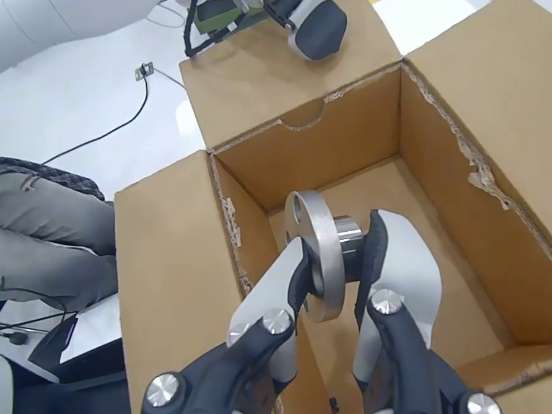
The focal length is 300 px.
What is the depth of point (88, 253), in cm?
75.0
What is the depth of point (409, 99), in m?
0.313
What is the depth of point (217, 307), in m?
0.251
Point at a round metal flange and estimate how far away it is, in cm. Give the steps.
Pixel: (309, 219)
Opposite edges: (300, 191), (334, 318)
Span in the image = √((334 − 300)² + (318 − 191)²) = 131 px
Actual span ≈ 5.4 cm
Distance from the camera = focal length × actual span ÷ span in the image = 300 × 5.4 ÷ 131 = 12.4 cm
